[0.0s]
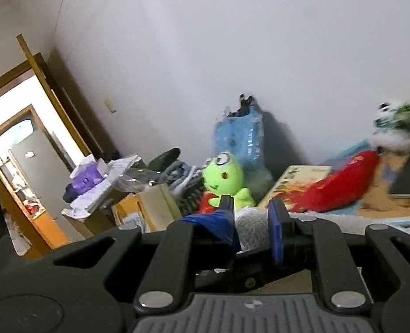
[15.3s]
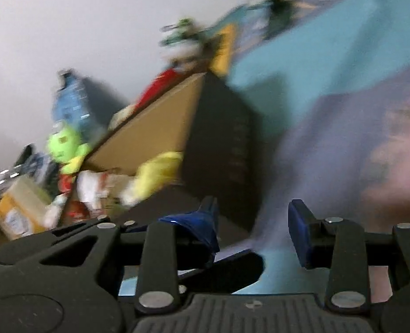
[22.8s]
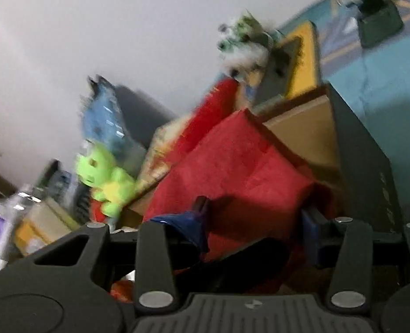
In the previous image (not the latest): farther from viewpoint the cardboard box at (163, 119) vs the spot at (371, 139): cardboard box at (163, 119)
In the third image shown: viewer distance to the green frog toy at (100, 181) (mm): 724
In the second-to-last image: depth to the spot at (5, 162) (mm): 1525
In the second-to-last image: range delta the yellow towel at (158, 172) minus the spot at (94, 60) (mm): -441
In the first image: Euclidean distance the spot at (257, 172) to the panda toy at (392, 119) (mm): 370
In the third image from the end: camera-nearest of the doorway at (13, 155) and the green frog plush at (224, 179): green frog plush
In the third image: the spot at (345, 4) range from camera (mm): 387
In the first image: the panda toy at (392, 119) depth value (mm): 576
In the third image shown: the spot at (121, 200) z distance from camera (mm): 719
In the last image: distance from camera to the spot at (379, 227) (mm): 176
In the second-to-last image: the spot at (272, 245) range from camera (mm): 291
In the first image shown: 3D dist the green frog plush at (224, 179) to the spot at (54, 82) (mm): 1900
